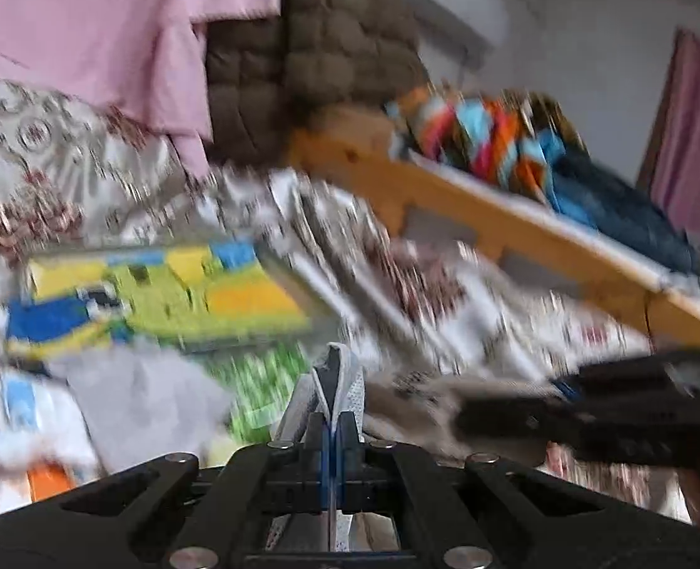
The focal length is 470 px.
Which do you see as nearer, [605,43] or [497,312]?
[497,312]

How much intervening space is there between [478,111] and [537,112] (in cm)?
11.9

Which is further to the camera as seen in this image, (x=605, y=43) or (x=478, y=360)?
(x=605, y=43)

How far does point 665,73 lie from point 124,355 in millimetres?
3182

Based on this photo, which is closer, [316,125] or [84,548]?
[84,548]

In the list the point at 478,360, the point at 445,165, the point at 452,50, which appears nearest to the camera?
the point at 478,360

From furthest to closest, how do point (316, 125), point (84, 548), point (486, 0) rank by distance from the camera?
point (486, 0) → point (316, 125) → point (84, 548)

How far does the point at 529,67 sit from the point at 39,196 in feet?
10.149

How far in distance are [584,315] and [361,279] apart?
0.301m

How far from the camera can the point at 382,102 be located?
0.975 m

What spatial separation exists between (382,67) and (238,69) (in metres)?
0.328

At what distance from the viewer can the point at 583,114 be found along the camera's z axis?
8.562ft

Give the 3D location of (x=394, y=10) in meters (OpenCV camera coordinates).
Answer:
(0.116, -0.688, 1.030)

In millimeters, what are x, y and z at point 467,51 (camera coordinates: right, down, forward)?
(628, -1238, 2214)

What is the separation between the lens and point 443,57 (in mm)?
2093

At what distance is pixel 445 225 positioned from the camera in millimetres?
761

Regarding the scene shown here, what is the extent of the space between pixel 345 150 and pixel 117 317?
0.541 meters

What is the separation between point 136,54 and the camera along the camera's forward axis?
91.1cm

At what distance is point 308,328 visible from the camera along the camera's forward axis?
50.3 cm

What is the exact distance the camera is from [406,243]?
78.1 cm

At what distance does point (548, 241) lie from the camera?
649 millimetres

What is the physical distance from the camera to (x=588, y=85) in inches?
100.91

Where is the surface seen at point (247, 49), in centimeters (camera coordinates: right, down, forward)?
(-21.3, -50.4, 89.6)
